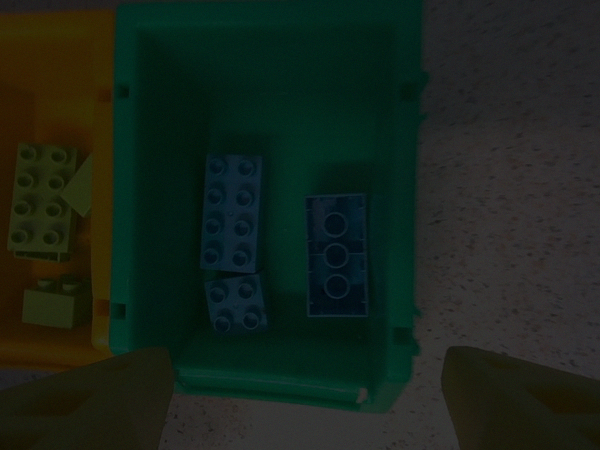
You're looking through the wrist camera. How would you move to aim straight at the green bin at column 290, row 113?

Left by 0.9cm, then up by 3.8cm

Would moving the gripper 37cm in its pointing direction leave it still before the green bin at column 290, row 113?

Nope

